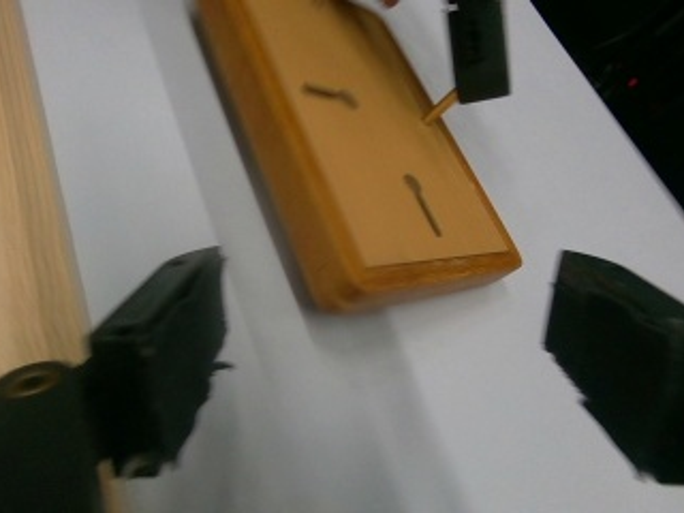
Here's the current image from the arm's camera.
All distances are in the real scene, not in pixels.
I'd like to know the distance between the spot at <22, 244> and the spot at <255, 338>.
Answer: 7.6 cm
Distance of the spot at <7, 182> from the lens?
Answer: 14.4 cm
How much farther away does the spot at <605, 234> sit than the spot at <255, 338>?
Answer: 17.3 cm
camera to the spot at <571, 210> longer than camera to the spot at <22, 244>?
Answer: yes
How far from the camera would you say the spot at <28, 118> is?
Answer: 15.7 cm
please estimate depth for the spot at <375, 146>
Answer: 20.8 cm
